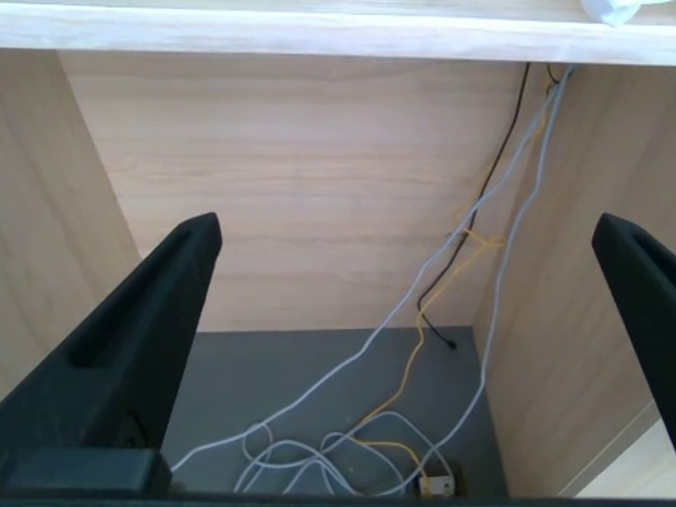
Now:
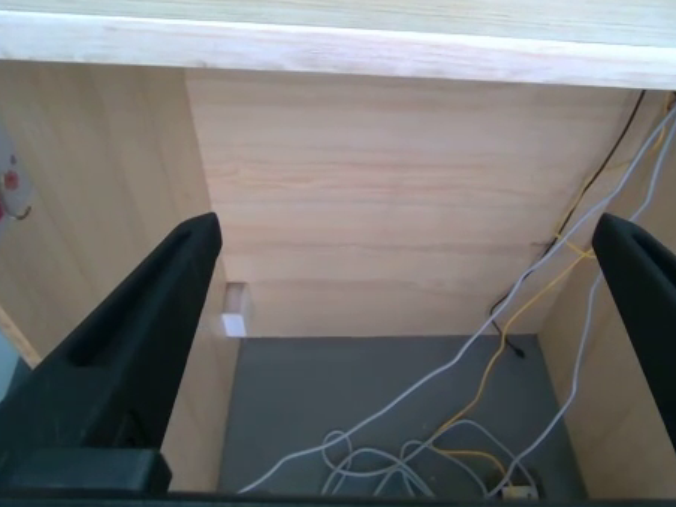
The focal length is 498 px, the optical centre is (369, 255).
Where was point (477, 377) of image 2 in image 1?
[406, 369]
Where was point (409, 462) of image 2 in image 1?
[327, 454]
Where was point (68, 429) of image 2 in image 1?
on the gripper
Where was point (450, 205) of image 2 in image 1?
[356, 196]
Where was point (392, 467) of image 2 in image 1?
[310, 458]
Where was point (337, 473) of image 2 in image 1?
[254, 464]
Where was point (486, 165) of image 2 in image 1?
[383, 155]
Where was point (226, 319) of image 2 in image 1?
hidden
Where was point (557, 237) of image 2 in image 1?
[470, 227]
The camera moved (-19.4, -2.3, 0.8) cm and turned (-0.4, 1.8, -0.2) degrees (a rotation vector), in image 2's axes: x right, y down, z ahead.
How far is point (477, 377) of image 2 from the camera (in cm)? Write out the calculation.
Match in image 1: (406, 369)
Lens distortion: small
With the camera's turn undone = (406, 369) rotated by (0.4, -1.8, 0.2) degrees = (390, 365)
Parallax in x = 390 - 477 = -87 px
Pixels from centre = 390 - 369 = 21 px
Depth = (focal length * move right - pixels from centre * move ahead) / parallax = (498 * (-19.4) - 21 * 0.8) / (-87) = (-9661.2 - 16.8) / (-87) = -9678 / (-87) = 111.2 cm
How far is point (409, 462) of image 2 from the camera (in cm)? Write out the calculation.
Match in image 1: (327, 454)
Lens distortion: small
With the camera's turn undone = (327, 454) rotated by (0.4, -1.8, 0.2) degrees = (311, 450)
Parallax in x = 311 - 409 = -98 px
Pixels from centre = 311 - 369 = -58 px
Depth = (focal length * move right - pixels from centre * move ahead) / parallax = (498 * (-19.4) - (-58) * 0.8) / (-98) = (-9661.2 - (-46.4)) / (-98) = -9614.8 / (-98) = 98.1 cm
